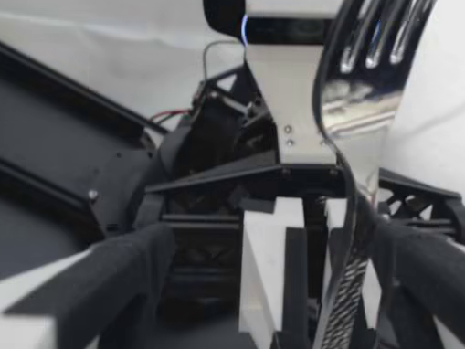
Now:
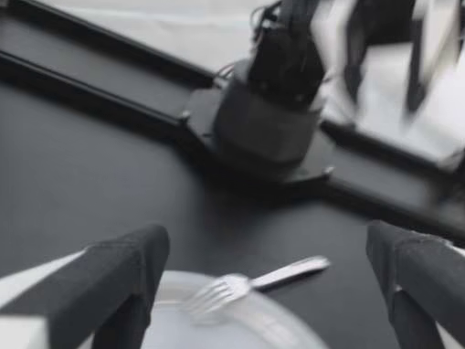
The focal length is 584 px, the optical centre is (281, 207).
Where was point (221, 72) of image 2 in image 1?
[155, 119]
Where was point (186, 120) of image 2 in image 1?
[92, 202]
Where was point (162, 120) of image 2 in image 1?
[61, 200]
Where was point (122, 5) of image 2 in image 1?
[45, 9]
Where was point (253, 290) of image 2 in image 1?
out of view
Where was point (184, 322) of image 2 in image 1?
out of view
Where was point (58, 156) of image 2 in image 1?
out of view
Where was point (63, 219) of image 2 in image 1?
out of view
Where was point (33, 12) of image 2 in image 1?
out of view
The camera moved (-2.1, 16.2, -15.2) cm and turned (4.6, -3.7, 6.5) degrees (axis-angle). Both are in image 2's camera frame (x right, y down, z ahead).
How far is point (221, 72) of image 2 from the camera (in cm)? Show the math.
Same point in image 1: (155, 119)
Lens distortion: small
With the camera's turn undone = (155, 119) rotated by (-4.6, 3.7, -6.5) degrees = (188, 180)
Shift in y = 180 - 72 = 108 px
Pixels from centre = 180 - 207 = -27 px
Depth = (focal length × move down - pixels from centre × move ahead) / shift = (584 × 16.2 - (-27) × (-15.2)) / 108 = (9460.8 - 410.4) / 108 = 9050.4 / 108 = 83.8 cm
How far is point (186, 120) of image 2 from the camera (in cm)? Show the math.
Same point in image 1: (92, 202)
Lens distortion: small
With the camera's turn undone = (92, 202) rotated by (-4.6, 3.7, -6.5) degrees = (135, 268)
Shift in y = 268 - 120 = 148 px
Pixels from centre = 268 - 207 = 61 px
Depth = (focal length × move down - pixels from centre × move ahead) / shift = (584 × 16.2 - 61 × (-15.2)) / 148 = (9460.8 - (-927.2)) / 148 = 10388 / 148 = 70.2 cm
